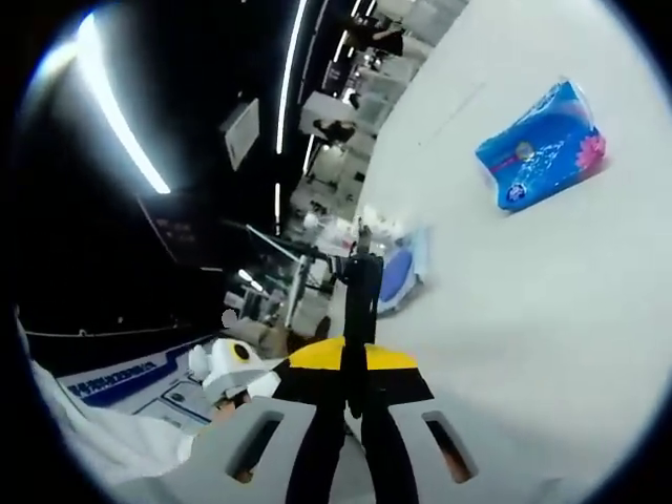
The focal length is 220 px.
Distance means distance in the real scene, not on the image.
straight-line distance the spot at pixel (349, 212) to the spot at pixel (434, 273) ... 15 feet
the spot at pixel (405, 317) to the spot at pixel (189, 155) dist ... 11 feet
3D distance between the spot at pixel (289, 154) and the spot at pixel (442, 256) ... 18 feet
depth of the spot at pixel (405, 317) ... 1 foot
